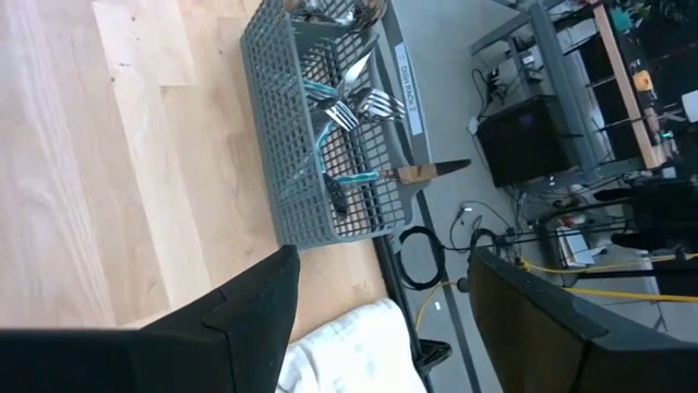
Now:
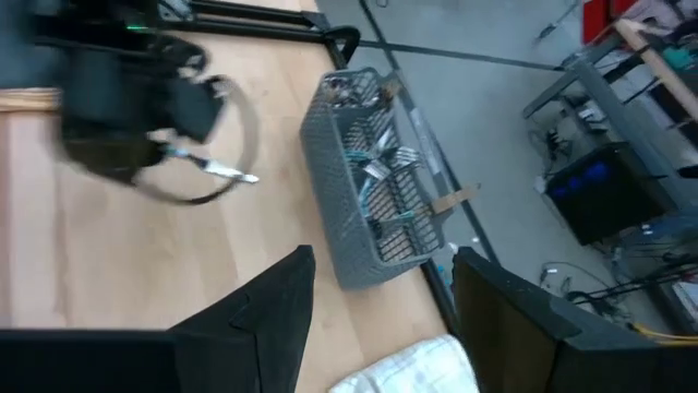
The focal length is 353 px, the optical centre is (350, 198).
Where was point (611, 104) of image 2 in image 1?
[554, 54]
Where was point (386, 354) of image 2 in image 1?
[325, 321]
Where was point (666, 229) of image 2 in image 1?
[566, 182]
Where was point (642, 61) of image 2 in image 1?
[593, 16]
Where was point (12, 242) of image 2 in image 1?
out of view
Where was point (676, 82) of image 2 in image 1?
[613, 44]
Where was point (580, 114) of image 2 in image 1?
[524, 59]
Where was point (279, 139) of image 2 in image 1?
[212, 46]
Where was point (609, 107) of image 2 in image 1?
[550, 57]
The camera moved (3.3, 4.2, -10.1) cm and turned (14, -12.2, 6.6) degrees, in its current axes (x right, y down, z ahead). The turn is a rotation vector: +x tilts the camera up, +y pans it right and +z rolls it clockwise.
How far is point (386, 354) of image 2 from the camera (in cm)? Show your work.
Match in image 1: (325, 321)
Lens distortion: small
Corrected for the turn = (325, 321) rotated by (-14, 12.2, -6.6) degrees = (424, 429)
Shift in y = 429 - 354 = 75 px
Pixels from centre = 429 - 198 = 231 px
Depth = (focal length * move down - pixels from centre * move ahead) / shift = (353 * 4.2 - 231 * (-10.1)) / 75 = (1482.6 - (-2333.1)) / 75 = 3815.7 / 75 = 50.9 cm
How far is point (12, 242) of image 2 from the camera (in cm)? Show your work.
Match in image 1: out of view, so can't triangulate
Depth by eye: about 40.0 cm
